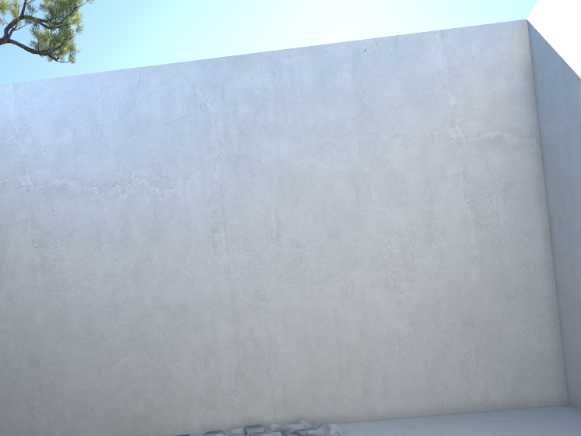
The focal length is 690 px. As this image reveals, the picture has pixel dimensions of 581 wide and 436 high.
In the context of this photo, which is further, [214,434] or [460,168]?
[460,168]

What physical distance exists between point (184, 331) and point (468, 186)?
7.57 ft

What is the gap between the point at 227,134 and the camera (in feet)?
17.0

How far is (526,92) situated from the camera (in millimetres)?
5049

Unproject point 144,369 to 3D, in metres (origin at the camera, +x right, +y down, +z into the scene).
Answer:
(-1.08, 1.11, 5.00)

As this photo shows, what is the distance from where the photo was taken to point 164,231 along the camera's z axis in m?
5.13

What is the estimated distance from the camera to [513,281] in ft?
16.0

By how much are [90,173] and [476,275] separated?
9.64ft

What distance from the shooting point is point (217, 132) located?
5196 millimetres

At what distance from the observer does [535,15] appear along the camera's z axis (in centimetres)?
491

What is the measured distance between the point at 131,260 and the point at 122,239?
171 mm

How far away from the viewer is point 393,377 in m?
4.85

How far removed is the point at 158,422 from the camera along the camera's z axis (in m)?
4.94

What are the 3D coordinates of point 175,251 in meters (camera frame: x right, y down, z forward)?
(-0.85, 0.25, 5.10)

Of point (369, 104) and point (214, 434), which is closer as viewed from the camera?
point (214, 434)

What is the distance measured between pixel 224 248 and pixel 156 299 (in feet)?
2.06

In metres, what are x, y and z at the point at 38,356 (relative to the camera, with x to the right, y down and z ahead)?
(-1.89, 1.03, 5.08)

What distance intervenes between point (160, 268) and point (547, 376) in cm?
288

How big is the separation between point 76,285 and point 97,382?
0.74 m

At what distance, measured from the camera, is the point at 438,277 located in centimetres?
492
